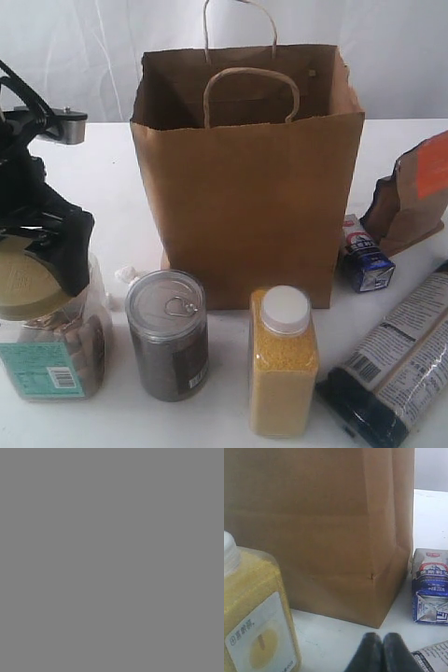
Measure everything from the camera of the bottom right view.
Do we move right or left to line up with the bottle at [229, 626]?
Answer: left
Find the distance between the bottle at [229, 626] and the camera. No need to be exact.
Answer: 22cm
